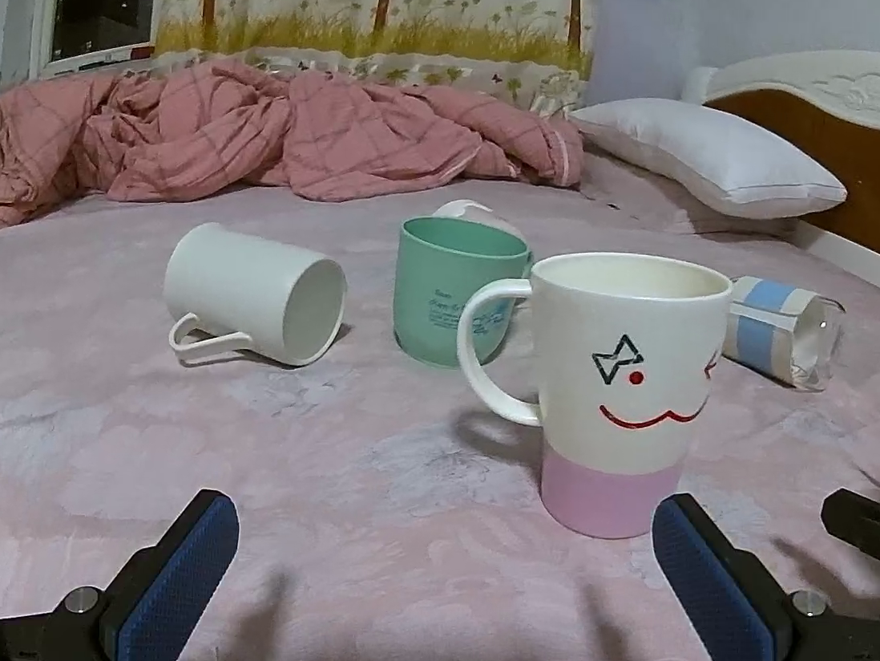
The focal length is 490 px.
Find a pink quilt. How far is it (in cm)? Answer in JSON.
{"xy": [187, 132], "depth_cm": 80.8}
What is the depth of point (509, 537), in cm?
18.6
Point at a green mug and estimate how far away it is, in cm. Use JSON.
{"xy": [450, 259], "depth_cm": 29.8}
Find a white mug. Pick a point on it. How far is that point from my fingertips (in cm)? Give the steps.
Where the fingertips would meet: pixel (440, 481), depth ≈ 13.1 cm
White mug: pixel (628, 332), depth ≈ 15.0 cm
Ahead = object depth - fingertip depth = 15.0 - 13.1 = 1.9 cm
Right of the fingertips ≈ 6.0 cm
Down from the fingertips ≈ -4.1 cm
Distance = √(ahead² + right² + down²) = √(1.9² + 6.0² + (-4.1)²) = 7.5 cm
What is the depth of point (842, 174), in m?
0.79
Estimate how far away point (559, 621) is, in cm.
14.8
